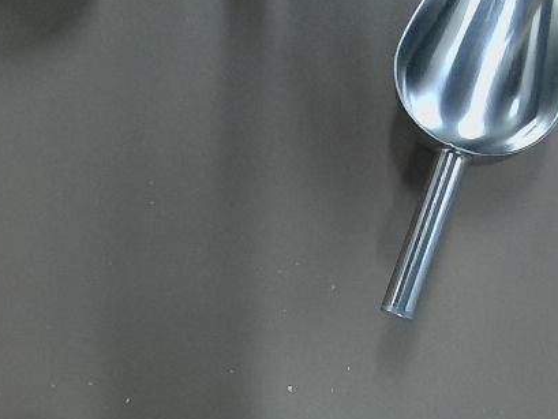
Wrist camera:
Q1. how far away is the spot at pixel <532, 332> from the spot at pixel <538, 100>
Measure in inches. Format: JSON
A1. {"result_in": 5.4}

Q2. How far does the camera sit from the spot at pixel <531, 123> (inches)? Format: JSON
A2. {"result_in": 13.6}

Q3. Check whether the distance from the camera to the spot at pixel <542, 294> exceeds 33 inches. Format: JSON
A3. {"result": false}

Q4. Camera distance of the spot at pixel <407, 322> (inches)? Format: JSON
A4. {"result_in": 14.7}

Q5. Can you tell how far the spot at pixel <532, 332> is from the camera (inches)? Format: JSON
A5. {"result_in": 14.5}

Q6. Give me the depth of the spot at pixel <538, 100>. Measure in inches. Format: JSON
A6. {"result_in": 13.8}

Q7. What's the straight distance from the spot at pixel <337, 78> over to the spot at pixel <531, 123> (inches)? Format: JSON
A7. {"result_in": 4.7}

